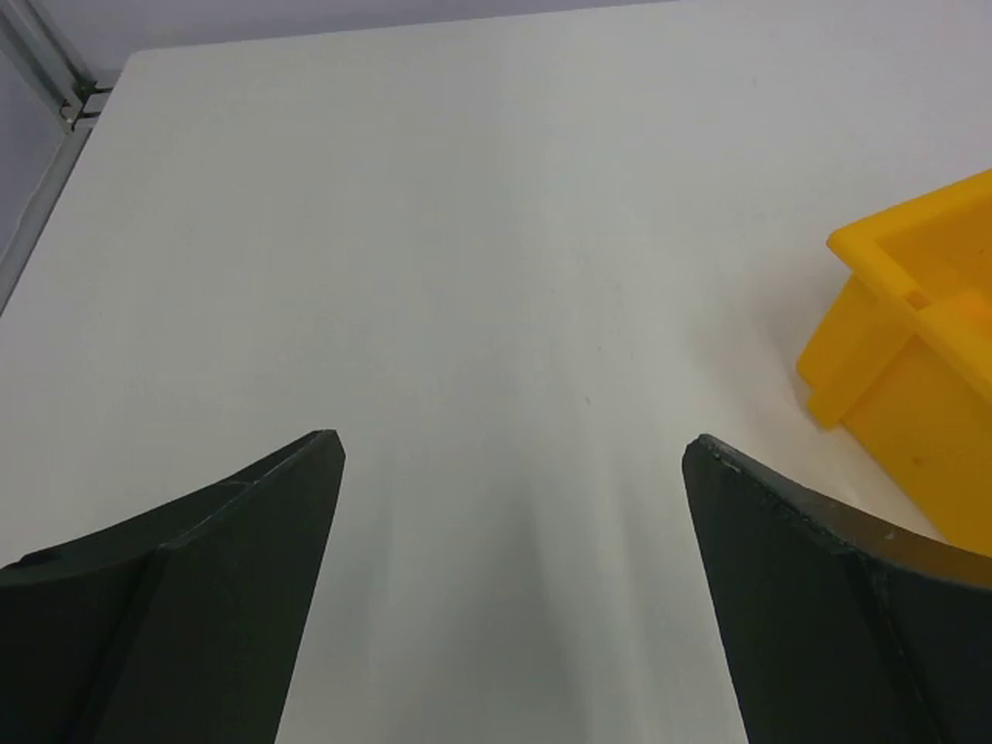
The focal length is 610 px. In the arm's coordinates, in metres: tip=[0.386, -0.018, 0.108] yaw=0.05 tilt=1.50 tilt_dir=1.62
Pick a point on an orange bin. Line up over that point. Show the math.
Orange bin: pixel (896, 360)
Going straight down, the gripper lands at: (523, 570)
Offset right in the picture ≈ 0.128 m
Offset up in the picture ≈ 0.050 m
Picture right, in the arm's axes = (cos(yaw), sin(yaw)) = (cos(0.05), sin(0.05)) = (0.999, 0.050)
Picture up, in the arm's axes = (-sin(yaw), cos(yaw)) = (-0.050, 0.999)
Move = offset right * picture right + offset up * picture up = 0.128 * (0.999, 0.050) + 0.050 * (-0.050, 0.999) = (0.125, 0.056) m
Goal = tip + move = (0.386, -0.018) + (0.125, 0.056) = (0.511, 0.038) m
Length of the move = sqrt(0.125^2 + 0.056^2) = 0.137 m
Lined up before moving (within 0.02 m)? 0.137 >= 0.02, so no
